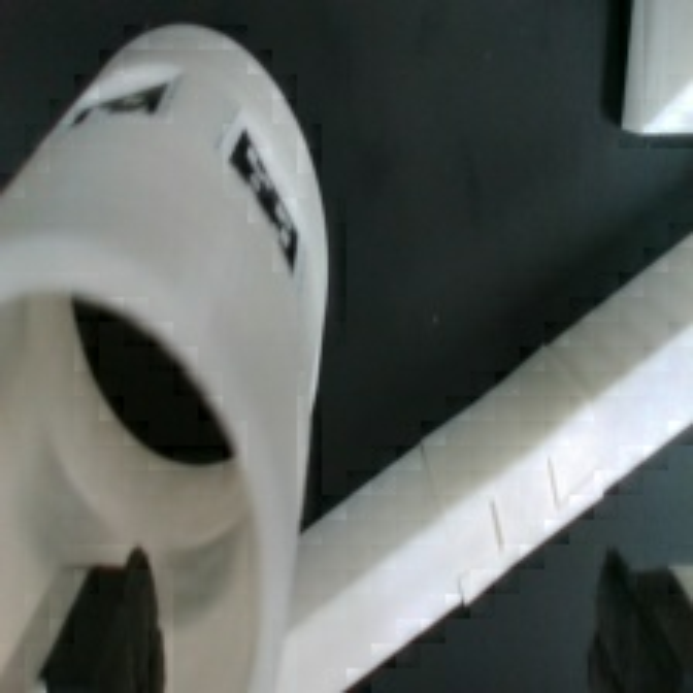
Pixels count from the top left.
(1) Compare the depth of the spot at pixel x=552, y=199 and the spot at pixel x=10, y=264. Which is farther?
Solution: the spot at pixel x=552, y=199
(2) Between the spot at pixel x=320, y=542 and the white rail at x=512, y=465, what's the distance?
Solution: 2.7 in
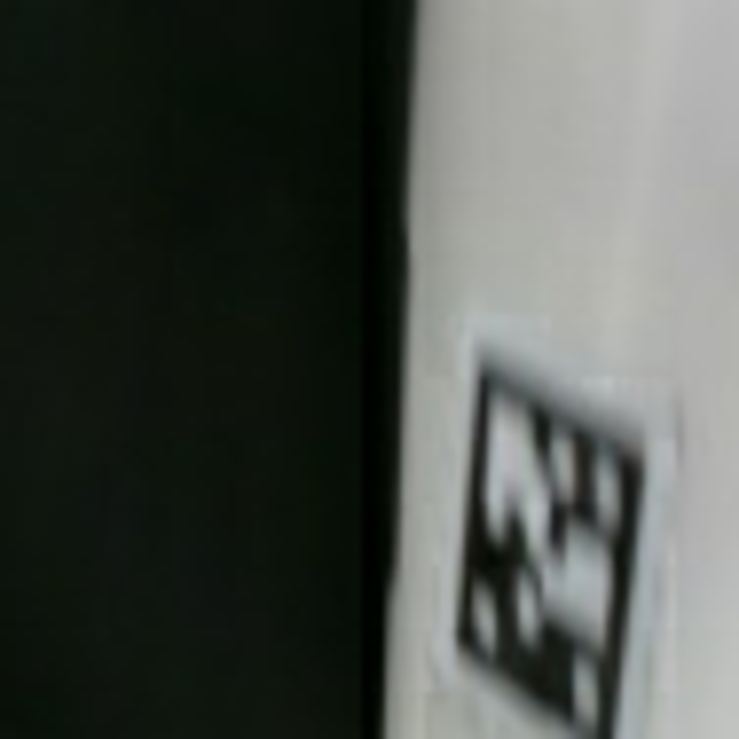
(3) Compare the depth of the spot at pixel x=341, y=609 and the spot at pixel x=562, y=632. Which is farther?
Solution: the spot at pixel x=341, y=609
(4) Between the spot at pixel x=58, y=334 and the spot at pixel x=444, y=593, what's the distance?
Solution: 2.8 in
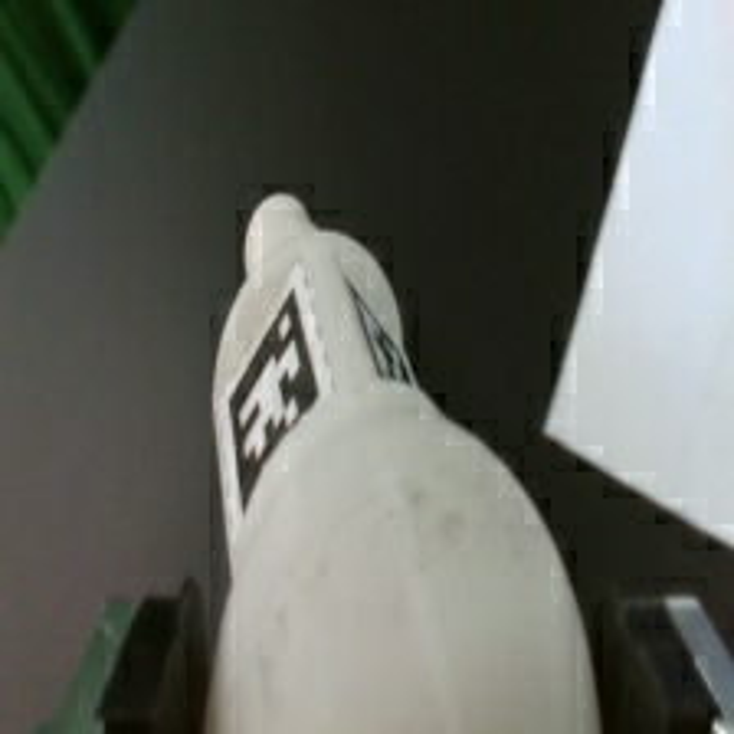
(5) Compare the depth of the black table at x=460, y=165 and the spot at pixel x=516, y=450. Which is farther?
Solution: the black table at x=460, y=165
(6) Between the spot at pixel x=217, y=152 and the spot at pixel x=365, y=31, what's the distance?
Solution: 2.5 in
